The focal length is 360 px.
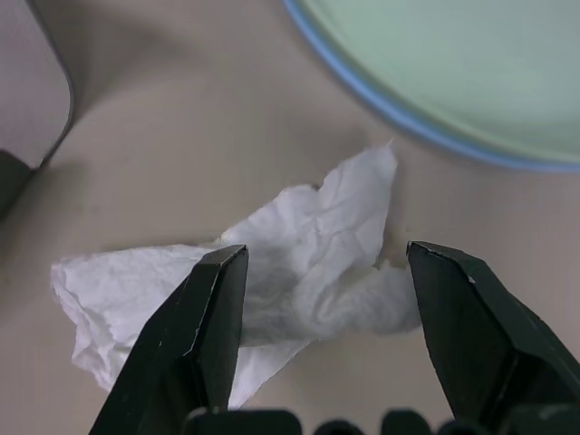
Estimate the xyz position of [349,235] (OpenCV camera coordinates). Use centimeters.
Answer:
(1.9, 0.5, 10.8)

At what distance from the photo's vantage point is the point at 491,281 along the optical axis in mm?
72

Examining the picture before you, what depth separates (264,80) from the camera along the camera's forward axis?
129mm

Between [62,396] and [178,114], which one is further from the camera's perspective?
[178,114]

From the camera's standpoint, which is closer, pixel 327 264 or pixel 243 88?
pixel 327 264

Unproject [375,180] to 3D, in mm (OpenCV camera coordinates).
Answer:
(29, -12, 115)

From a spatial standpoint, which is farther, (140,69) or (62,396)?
(140,69)

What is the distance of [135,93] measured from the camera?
0.401 feet

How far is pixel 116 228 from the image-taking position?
0.113 m

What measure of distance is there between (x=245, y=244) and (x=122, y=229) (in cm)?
4.0

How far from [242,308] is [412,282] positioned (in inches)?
2.00

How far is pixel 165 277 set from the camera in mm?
101

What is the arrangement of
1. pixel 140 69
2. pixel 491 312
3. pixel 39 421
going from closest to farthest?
pixel 491 312, pixel 39 421, pixel 140 69

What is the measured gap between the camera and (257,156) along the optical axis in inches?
4.84

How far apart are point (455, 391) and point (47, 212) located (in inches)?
4.79

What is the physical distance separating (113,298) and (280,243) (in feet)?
0.165

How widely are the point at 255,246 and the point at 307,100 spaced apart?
57mm

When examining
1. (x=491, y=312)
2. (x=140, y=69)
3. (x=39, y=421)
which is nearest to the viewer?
(x=491, y=312)

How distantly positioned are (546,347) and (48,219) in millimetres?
130

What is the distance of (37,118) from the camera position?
114 millimetres

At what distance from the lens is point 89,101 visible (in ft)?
0.390

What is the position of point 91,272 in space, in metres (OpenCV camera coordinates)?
(-0.056, 0.016, 0.102)

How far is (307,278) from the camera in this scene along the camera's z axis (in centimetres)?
10.3
